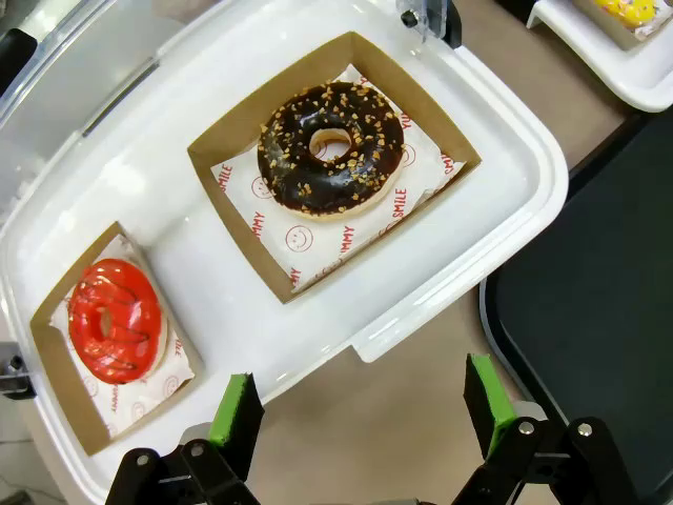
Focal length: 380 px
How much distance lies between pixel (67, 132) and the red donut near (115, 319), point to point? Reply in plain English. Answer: About 189 millimetres, straight-line.
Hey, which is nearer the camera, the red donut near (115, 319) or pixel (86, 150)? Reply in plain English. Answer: Pretty sure it's the red donut near (115, 319).
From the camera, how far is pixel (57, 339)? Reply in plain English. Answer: About 271 millimetres from the camera.
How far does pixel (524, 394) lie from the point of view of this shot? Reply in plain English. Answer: Roughly 211 millimetres.
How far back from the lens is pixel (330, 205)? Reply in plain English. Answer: Estimated at 215 millimetres.
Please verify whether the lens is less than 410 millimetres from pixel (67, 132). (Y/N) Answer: Y
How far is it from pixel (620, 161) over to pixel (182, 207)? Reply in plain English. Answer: About 331 millimetres apart.
